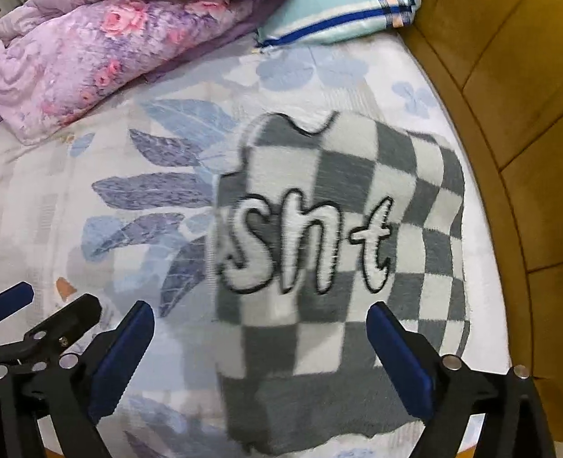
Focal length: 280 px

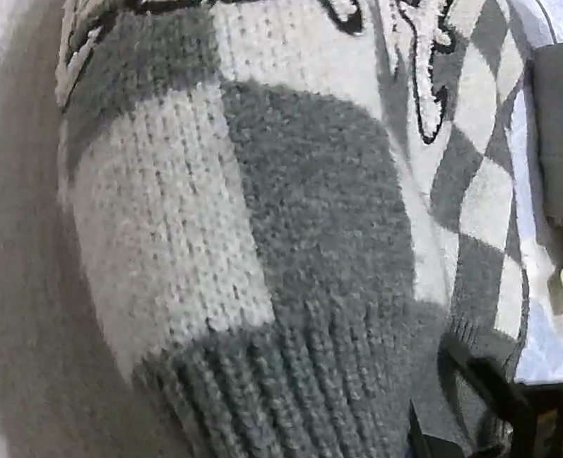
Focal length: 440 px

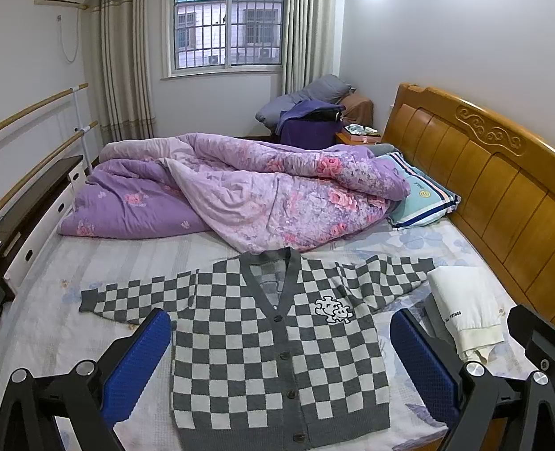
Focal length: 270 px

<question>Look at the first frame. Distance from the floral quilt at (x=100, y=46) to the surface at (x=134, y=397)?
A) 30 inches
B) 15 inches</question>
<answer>A</answer>
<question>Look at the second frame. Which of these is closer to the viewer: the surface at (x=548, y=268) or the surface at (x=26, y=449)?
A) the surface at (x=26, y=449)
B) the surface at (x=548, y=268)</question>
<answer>A</answer>
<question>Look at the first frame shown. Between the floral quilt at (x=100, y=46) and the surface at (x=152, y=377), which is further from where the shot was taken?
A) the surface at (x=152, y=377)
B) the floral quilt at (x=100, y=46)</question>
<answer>B</answer>
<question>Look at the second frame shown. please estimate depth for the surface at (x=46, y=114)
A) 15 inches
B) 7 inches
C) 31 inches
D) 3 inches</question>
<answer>B</answer>
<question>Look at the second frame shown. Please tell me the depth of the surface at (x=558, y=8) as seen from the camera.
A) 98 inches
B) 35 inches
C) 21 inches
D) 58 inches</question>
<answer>C</answer>
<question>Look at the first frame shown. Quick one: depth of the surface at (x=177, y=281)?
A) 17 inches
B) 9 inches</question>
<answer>A</answer>
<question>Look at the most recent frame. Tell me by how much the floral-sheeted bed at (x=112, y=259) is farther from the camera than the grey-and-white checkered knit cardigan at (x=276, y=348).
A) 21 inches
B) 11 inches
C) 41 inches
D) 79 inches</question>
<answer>B</answer>
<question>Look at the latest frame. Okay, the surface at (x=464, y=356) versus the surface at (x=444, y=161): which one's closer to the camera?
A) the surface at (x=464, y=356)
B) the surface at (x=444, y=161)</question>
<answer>A</answer>
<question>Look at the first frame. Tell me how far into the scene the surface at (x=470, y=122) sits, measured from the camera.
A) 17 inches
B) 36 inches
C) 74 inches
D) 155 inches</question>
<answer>A</answer>
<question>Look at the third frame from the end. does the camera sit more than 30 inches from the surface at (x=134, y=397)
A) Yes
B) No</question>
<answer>B</answer>
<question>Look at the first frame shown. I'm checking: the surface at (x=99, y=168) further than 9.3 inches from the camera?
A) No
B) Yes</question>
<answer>B</answer>
